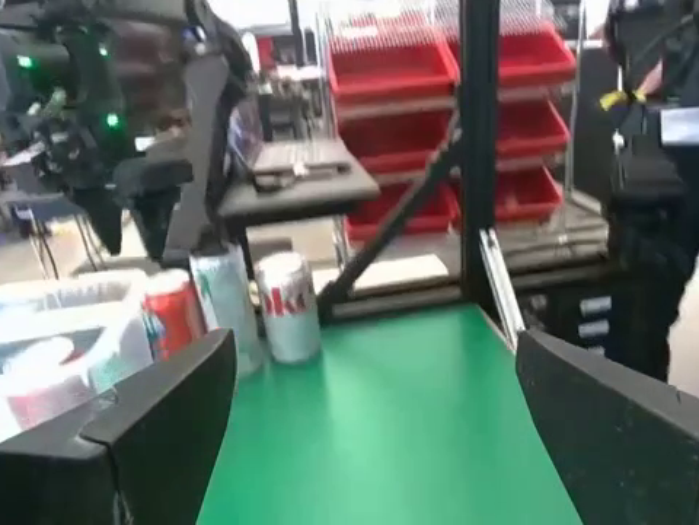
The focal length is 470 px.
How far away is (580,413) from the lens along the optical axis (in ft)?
0.276

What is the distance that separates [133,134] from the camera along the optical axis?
437 millimetres

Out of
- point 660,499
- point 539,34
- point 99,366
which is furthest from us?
point 539,34

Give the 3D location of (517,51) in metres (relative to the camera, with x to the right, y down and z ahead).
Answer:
(0.866, -1.088, 2.459)

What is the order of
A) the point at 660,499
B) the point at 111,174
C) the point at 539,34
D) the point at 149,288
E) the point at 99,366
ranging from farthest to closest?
1. the point at 539,34
2. the point at 149,288
3. the point at 111,174
4. the point at 99,366
5. the point at 660,499

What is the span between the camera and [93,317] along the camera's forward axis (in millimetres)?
503

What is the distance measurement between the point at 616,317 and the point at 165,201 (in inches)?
26.37

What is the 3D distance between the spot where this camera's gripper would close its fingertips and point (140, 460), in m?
0.059

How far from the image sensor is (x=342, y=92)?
2405 mm

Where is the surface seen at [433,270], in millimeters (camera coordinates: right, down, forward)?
(127, 12, 728)

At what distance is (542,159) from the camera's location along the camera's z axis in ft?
8.515

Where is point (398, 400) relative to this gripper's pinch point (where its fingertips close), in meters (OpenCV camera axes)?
(0.044, 0.127, 0.393)

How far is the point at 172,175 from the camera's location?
1.379 ft

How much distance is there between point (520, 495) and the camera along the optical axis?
385mm

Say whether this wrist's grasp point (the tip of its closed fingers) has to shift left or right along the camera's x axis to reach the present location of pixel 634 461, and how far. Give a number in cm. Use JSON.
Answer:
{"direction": "right", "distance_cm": 3.6}

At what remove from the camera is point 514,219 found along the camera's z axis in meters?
2.723

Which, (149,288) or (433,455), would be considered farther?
(149,288)

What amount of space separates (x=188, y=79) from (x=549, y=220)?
253.8 centimetres

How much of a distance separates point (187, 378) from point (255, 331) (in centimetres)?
50.6

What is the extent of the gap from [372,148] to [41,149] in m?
2.272

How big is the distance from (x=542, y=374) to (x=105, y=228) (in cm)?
50.1

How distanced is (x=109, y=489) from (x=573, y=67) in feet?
9.115

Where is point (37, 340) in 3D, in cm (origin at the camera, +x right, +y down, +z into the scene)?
(-33.9, 8.4, 49.6)

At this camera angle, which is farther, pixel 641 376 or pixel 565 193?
pixel 565 193

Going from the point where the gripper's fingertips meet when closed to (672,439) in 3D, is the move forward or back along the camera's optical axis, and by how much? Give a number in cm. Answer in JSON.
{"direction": "back", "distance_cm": 4.5}

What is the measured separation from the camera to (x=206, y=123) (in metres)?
0.551

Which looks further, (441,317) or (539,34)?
(539,34)
